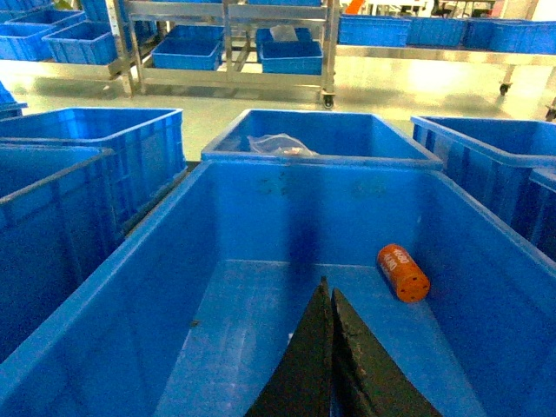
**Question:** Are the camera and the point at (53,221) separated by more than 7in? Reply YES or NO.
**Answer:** YES

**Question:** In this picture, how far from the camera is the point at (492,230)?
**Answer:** approx. 12.5in

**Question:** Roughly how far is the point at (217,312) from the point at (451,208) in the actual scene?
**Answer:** approx. 11.9in

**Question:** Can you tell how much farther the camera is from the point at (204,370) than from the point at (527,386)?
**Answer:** approx. 3.7in

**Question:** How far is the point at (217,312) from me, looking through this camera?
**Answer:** approx. 16.9in

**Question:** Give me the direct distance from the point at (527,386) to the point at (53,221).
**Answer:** approx. 18.8in

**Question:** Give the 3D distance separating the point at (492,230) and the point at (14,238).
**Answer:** approx. 17.8in

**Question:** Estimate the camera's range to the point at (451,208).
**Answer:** approx. 15.6in

